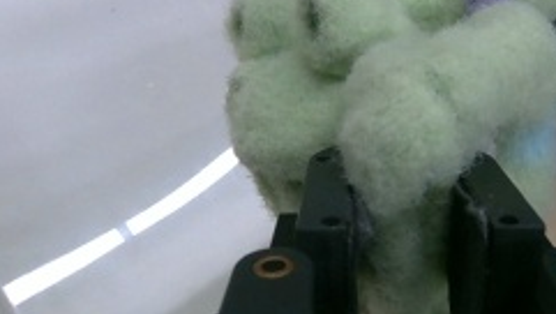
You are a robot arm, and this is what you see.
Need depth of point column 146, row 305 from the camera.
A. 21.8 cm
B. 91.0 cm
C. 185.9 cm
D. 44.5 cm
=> A.
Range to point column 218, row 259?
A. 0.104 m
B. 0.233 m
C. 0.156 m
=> B.
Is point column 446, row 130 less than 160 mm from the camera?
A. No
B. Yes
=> B.
